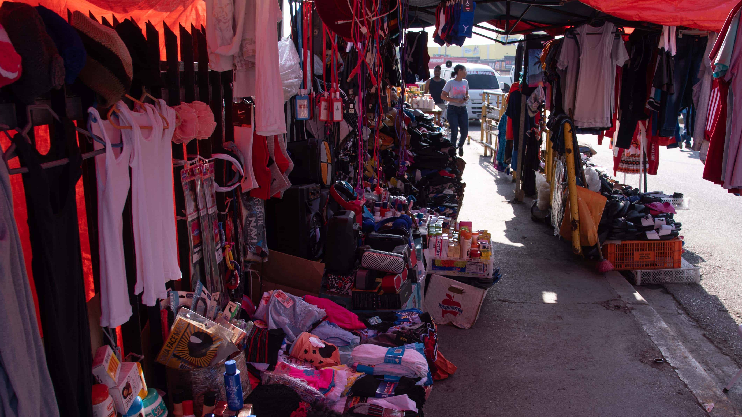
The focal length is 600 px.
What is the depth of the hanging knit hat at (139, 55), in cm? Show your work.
Edges: (130, 19), (149, 87)
Physical size ≈ 30.5 cm
Size in pixels = √((149 − 130)² + (87 − 19)²) = 71 px
Depth = focal length × physical size ÷ size in pixels = 600 × 30.5 ÷ 71 = 257.7 cm
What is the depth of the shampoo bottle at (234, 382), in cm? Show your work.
Edges: (229, 359), (236, 411)
Physical size ≈ 25.4 cm
Size in pixels = √((236 − 229)² + (411 − 359)²) = 52 px
Depth = focal length × physical size ÷ size in pixels = 600 × 25.4 ÷ 52 = 293.1 cm
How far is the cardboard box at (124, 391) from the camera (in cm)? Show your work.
Edges: (139, 363), (117, 412)
Physical size ≈ 22.0 cm
Size in pixels = √((139 − 117)² + (412 − 363)²) = 54 px
Depth = focal length × physical size ÷ size in pixels = 600 × 22.0 ÷ 54 = 244.4 cm
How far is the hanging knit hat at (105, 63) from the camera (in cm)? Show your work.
Edges: (95, 19), (109, 105)
Physical size ≈ 33.3 cm
Size in pixels = √((109 − 95)² + (105 − 19)²) = 87 px
Depth = focal length × physical size ÷ size in pixels = 600 × 33.3 ÷ 87 = 229.7 cm
